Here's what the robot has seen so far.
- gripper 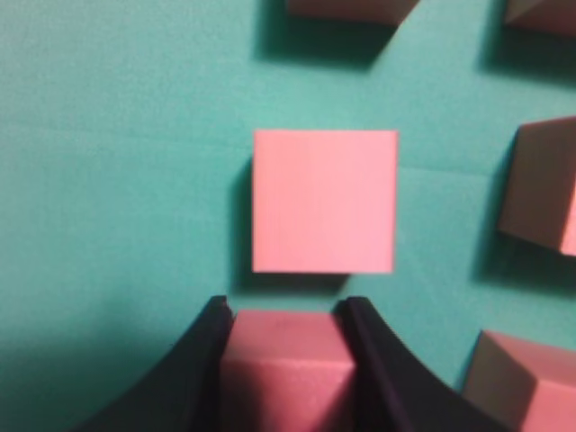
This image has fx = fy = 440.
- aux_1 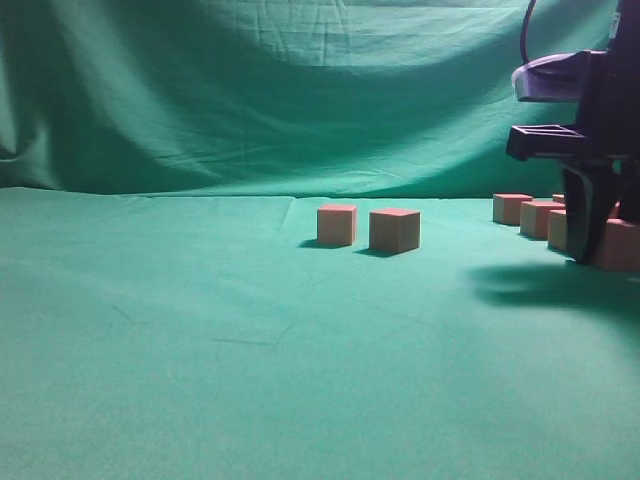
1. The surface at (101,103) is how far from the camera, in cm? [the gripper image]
About 11.8 cm from the camera.
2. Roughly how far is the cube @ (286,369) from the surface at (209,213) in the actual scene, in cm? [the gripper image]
~4.8 cm
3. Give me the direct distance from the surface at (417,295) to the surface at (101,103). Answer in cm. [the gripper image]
Around 10.0 cm, point to point.
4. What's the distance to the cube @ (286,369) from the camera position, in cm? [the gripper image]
The camera is 9.2 cm from the cube @ (286,369).
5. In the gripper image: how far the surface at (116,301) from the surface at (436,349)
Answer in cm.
Straight line: 9.0 cm.
